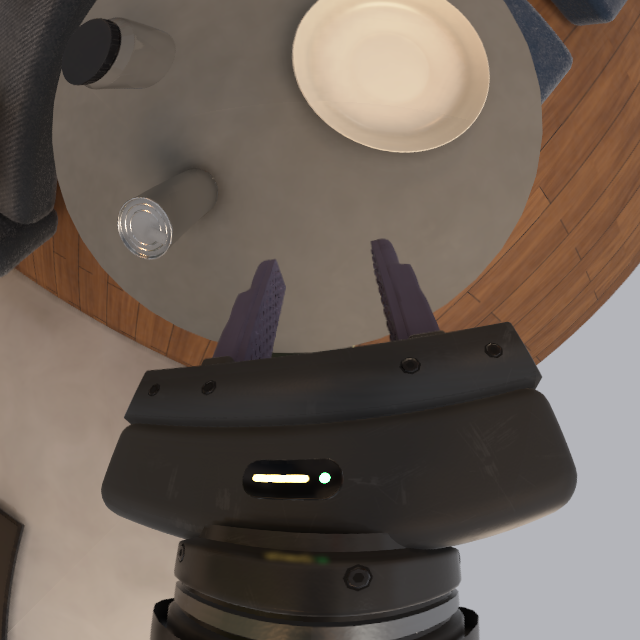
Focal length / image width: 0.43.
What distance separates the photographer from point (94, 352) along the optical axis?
1327mm

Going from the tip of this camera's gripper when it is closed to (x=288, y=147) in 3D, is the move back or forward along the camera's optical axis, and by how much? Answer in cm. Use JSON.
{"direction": "forward", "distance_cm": 15.6}

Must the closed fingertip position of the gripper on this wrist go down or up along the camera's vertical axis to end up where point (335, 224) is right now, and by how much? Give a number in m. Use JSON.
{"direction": "up", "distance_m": 0.104}

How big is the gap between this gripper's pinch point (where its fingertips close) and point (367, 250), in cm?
27.0

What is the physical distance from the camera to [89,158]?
0.929 ft

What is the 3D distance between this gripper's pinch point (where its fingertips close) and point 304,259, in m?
0.273

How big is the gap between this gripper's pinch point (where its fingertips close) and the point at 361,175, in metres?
0.244

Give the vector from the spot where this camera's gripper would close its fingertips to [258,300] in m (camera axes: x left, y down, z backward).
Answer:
(0.030, 0.022, 0.031)

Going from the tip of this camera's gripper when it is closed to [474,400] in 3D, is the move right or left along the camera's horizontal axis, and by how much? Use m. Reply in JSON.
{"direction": "right", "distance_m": 0.029}

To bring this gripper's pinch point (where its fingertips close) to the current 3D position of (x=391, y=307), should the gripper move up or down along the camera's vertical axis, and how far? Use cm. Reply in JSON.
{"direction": "down", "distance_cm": 2.6}

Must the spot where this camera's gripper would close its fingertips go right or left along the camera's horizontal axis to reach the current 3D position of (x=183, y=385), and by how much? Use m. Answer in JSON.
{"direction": "left", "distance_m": 0.041}

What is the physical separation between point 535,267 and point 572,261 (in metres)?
0.293

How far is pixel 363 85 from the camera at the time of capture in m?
0.244

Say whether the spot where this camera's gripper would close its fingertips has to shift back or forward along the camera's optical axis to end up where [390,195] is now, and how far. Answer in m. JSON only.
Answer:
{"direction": "forward", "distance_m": 0.194}

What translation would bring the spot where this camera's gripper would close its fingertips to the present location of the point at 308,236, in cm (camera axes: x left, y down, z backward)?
(2.0, -9.0, -23.9)

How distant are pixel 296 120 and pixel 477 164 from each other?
249mm

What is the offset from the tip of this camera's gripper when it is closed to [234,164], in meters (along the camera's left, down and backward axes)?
(0.117, -0.177, -0.169)

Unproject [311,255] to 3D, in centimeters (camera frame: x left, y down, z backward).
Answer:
(1.3, -9.7, -40.9)

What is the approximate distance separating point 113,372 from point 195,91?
65.43 inches

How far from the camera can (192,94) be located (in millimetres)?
249
